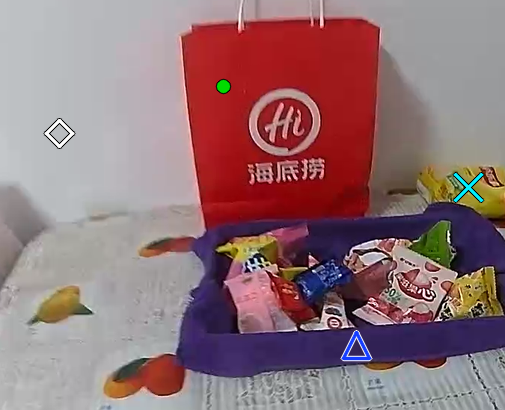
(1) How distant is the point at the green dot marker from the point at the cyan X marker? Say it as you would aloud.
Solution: Fifteen inches.
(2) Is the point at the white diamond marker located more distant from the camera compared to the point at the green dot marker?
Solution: Yes.
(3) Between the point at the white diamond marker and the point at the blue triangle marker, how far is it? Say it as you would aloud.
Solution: Twenty-one inches.
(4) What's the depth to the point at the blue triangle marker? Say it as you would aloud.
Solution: Fifteen inches.
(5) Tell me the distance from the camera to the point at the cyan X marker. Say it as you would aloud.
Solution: Twenty-four inches.
